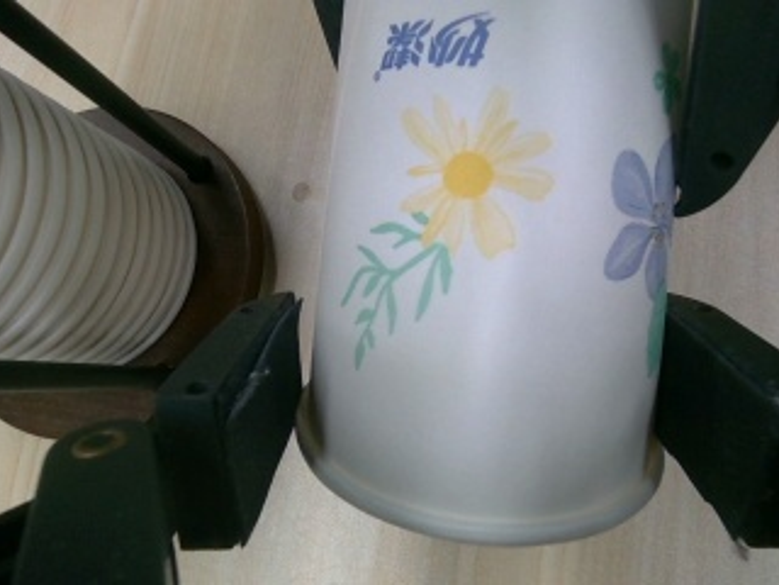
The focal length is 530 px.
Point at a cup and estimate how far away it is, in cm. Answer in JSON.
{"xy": [473, 420], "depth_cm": 6.2}
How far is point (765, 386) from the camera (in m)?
0.061
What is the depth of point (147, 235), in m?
0.138
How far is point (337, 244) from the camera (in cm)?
7.1
